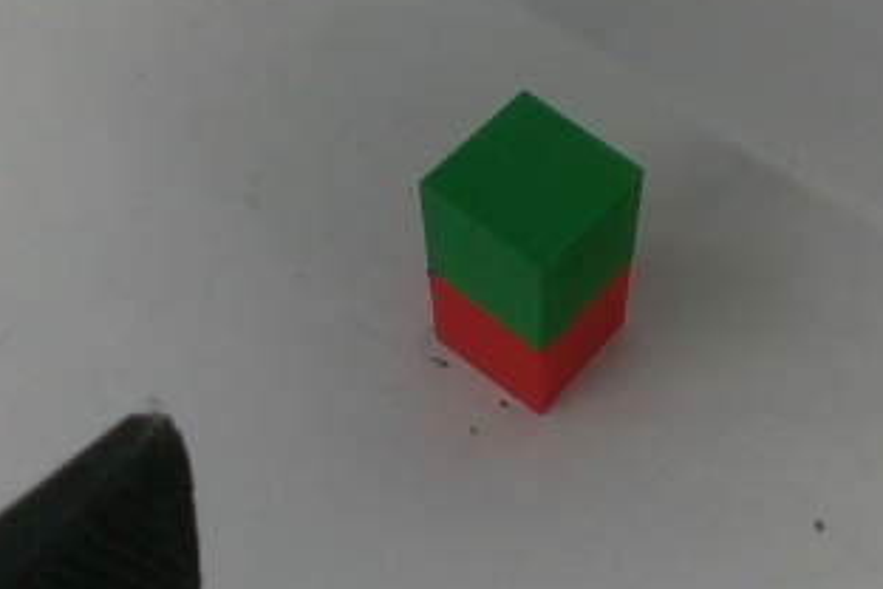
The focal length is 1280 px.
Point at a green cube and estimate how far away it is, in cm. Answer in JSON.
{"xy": [530, 199], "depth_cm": 38.7}
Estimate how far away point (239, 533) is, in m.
0.430
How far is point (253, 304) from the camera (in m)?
0.483
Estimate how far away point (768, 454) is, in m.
0.453
